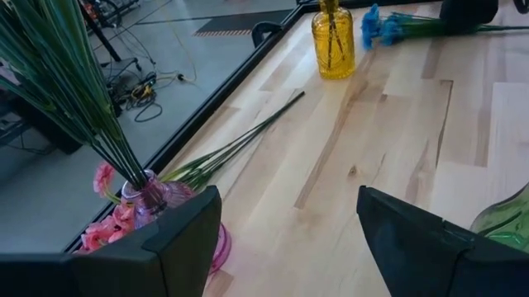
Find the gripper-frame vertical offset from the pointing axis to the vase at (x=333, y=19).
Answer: 0.106 m up
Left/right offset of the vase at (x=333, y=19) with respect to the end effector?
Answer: 0.091 m to the right
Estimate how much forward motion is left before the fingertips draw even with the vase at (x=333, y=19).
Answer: 0.356 m
